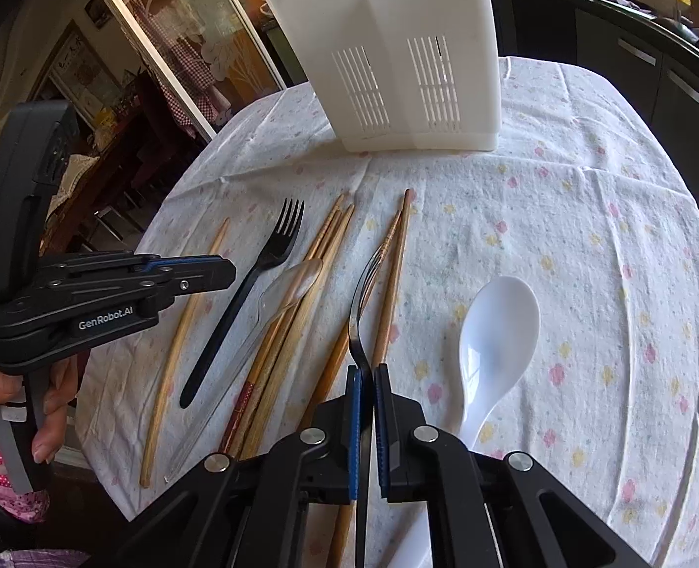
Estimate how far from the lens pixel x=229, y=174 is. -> approx. 31.8 centimeters
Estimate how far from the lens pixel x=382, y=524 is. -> approx. 10.7 centimeters
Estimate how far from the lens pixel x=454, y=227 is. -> approx. 17.6 centimeters
